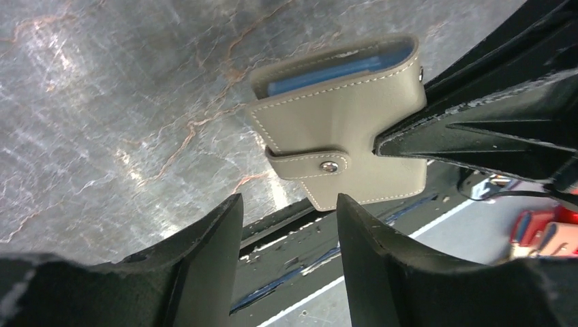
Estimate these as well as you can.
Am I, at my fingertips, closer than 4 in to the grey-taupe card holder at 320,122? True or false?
True.

